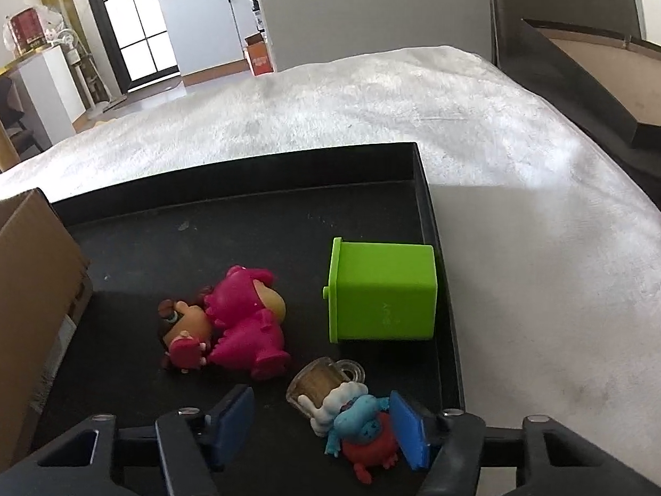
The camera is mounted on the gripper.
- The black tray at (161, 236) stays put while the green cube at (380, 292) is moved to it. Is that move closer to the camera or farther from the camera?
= farther
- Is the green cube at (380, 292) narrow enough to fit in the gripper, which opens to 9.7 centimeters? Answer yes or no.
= yes
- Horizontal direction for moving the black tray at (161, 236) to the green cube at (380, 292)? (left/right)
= right
